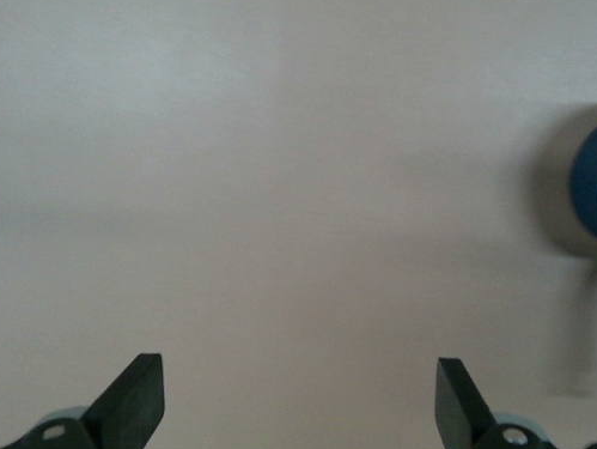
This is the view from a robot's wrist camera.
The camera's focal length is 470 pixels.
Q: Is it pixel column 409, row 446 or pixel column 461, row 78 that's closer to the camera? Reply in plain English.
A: Depth-wise, of pixel column 409, row 446 and pixel column 461, row 78, the nearer is pixel column 461, row 78.
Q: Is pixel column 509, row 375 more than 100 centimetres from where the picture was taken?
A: No
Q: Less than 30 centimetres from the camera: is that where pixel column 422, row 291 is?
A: No
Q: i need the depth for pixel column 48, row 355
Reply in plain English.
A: From where the picture was taken, pixel column 48, row 355 is about 59.7 centimetres away.
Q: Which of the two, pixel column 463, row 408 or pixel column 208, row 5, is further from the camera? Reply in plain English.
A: For pixel column 463, row 408 versus pixel column 208, row 5, the deeper object is pixel column 208, row 5.
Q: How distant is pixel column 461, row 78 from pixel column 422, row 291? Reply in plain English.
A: From pixel column 422, row 291 to pixel column 461, row 78 it is 24.5 centimetres.
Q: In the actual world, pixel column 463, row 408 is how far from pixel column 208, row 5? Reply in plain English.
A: A straight line from pixel column 463, row 408 to pixel column 208, row 5 would be 48.3 centimetres long.
